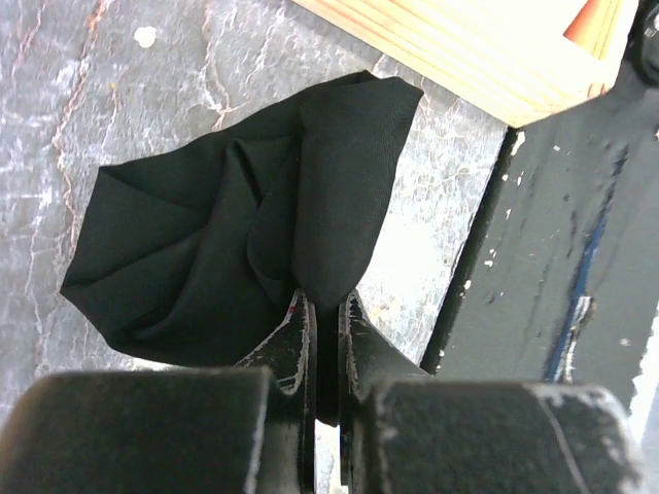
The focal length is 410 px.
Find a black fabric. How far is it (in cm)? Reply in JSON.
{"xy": [202, 236], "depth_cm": 13.7}
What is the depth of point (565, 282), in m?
0.195
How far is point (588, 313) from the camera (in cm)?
19.3
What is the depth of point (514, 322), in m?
0.186
